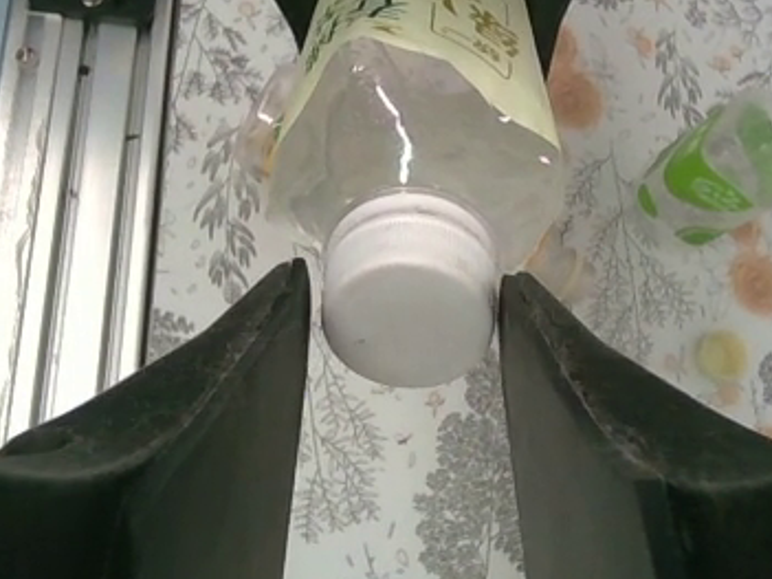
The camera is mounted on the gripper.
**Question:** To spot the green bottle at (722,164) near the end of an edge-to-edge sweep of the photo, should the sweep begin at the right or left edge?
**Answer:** Left

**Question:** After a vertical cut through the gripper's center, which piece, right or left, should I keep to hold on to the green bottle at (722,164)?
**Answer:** Right

